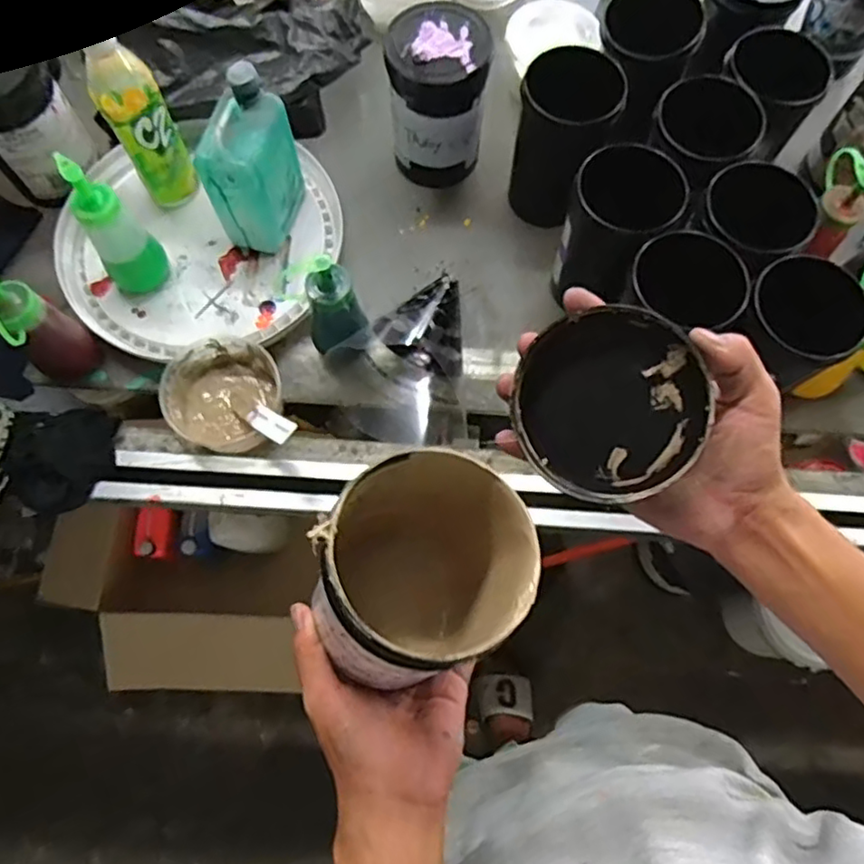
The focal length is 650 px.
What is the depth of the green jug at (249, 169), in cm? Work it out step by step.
Edges: (227, 69), (280, 249)
True size ≈ 19.7 cm
Size in the image = √((280 − 227)² + (249 − 69)²) = 188 px
Depth = focal length × true size / size in the image = 650 × 19.7 / 188 = 68.1 cm
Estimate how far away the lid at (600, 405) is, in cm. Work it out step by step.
Edges: (508, 405), (716, 405)
True size ≈ 12.1 cm
Size in the image = 716 − 508 = 208 px
Depth = focal length × true size / size in the image = 650 × 12.1 / 208 = 37.8 cm
